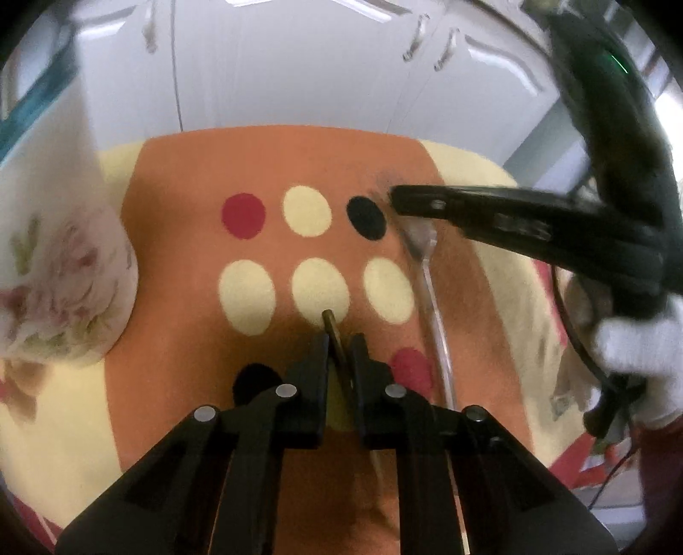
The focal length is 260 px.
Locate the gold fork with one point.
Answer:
(334,337)

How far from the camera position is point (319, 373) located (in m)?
0.092

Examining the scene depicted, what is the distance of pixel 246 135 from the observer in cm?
18.5

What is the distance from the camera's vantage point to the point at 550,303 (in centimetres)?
19.0

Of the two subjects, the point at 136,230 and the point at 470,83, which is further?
the point at 470,83

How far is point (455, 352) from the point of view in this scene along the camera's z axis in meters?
0.146

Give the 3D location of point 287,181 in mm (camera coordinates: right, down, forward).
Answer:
(-35, -68, 172)

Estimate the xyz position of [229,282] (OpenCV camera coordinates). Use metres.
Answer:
(-0.058, 0.002, 0.134)

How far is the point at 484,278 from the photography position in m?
0.177

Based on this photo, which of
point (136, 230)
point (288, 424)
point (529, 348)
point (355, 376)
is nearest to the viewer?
point (288, 424)

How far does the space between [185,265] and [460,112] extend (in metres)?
0.632

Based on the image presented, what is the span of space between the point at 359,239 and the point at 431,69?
18.27 inches

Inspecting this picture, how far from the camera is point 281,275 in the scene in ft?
0.468

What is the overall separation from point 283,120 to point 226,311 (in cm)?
46.1

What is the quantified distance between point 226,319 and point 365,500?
12.1cm

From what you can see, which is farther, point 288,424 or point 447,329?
point 447,329

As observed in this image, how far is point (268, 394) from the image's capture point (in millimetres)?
78

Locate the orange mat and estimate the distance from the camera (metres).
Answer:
(273, 162), 0.178 metres

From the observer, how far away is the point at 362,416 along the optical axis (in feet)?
0.243
